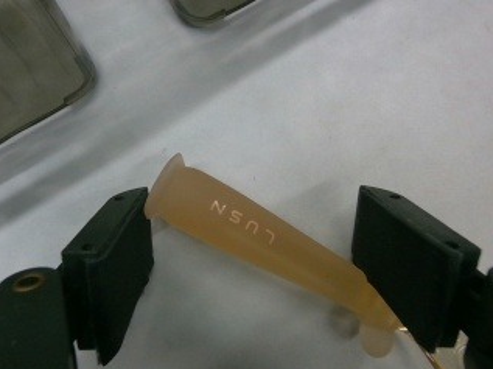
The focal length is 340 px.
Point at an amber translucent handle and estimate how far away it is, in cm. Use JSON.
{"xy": [192, 200], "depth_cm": 8.4}
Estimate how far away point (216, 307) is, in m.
0.102
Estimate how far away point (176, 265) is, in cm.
10.4
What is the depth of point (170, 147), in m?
0.112
